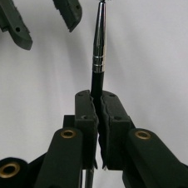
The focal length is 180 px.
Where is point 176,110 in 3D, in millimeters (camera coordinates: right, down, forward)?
(87, 17, 203)

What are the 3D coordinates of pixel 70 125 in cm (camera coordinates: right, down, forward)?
(-1.2, 1.5, 8.8)

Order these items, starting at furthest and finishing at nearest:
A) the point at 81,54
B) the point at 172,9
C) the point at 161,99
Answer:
1. the point at 172,9
2. the point at 81,54
3. the point at 161,99

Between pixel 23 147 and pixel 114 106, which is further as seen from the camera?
pixel 23 147

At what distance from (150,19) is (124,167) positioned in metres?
0.245

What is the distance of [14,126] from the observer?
0.205 meters

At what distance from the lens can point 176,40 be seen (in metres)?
0.248

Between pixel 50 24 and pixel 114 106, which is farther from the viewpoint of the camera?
pixel 50 24

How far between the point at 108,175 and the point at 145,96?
0.094m

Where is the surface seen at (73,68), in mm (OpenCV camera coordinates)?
(-27, -34, 238)

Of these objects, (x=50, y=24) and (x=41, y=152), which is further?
(x=50, y=24)

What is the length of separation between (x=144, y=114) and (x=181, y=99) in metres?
0.045

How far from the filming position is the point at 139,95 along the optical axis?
8.40 inches

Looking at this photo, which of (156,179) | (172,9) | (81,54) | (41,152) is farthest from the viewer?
(172,9)

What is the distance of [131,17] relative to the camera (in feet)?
0.898

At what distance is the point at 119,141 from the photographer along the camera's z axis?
80 millimetres

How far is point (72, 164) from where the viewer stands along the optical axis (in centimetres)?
5.7

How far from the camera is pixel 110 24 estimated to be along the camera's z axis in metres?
0.270

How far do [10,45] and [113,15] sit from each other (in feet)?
0.542

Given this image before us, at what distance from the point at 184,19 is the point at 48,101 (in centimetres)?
22.0

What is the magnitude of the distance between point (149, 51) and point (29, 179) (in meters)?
0.224

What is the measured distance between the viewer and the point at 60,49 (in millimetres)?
254

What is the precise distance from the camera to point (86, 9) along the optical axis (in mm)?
290
